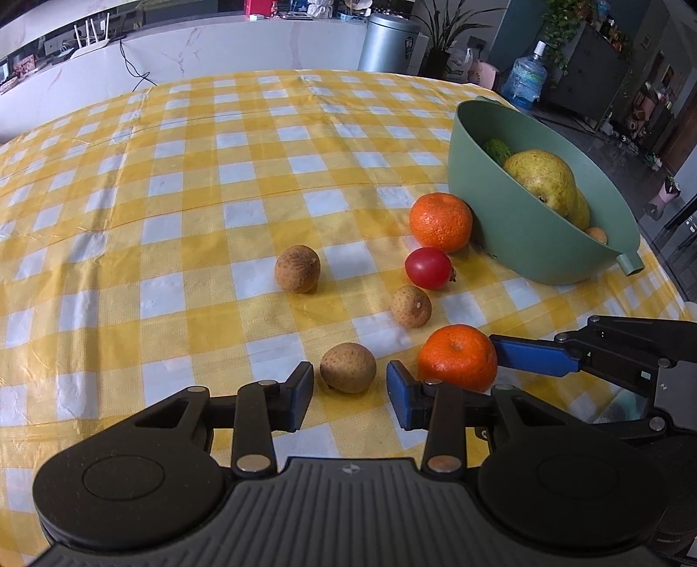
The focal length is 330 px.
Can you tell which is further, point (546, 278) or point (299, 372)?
point (546, 278)

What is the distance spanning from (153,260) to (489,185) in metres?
0.225

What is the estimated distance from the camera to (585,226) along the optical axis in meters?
0.241

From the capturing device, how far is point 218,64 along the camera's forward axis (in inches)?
45.80

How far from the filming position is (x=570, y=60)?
1.594 metres

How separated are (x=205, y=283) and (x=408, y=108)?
0.353 m

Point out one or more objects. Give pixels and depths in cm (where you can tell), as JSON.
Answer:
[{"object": "metal bin", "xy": [387, 41], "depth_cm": 116.2}, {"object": "red tomato", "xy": [428, 268], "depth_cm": 19.9}, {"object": "green bowl", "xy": [513, 227], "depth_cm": 19.2}, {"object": "water bottle", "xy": [528, 81]}, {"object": "brown longan", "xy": [349, 366], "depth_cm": 15.3}]

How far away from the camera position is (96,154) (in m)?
0.237

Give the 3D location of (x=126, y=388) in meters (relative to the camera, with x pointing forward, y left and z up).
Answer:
(0.139, 0.119, -0.052)

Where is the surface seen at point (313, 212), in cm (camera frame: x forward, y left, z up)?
(23.3, 2.6, 5.8)

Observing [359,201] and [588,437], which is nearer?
[588,437]

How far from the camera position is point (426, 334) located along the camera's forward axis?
7.60 inches

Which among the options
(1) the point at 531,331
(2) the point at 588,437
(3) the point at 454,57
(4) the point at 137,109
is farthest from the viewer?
(3) the point at 454,57

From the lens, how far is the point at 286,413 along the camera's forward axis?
0.337 feet

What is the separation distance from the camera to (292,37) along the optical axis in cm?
119.3

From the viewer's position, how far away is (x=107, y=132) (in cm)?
26.0

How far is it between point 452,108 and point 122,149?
44.2 centimetres

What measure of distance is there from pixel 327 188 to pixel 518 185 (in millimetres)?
145
